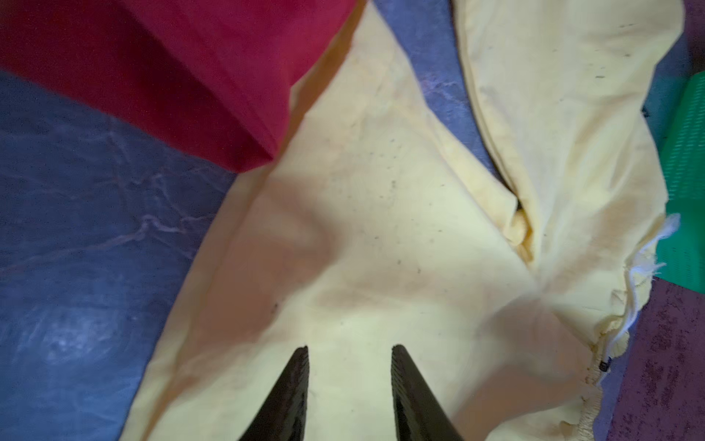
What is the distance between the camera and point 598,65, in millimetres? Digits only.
229
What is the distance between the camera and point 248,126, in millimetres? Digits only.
77
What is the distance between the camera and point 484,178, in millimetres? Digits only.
167
